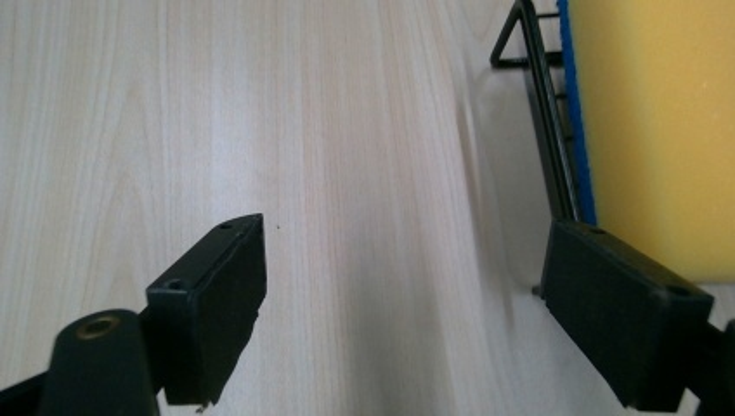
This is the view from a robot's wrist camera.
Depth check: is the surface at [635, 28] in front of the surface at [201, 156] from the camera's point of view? Yes
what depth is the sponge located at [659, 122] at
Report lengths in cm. 10.2
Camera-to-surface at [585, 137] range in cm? 12.8
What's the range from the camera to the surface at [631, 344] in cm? 6.5
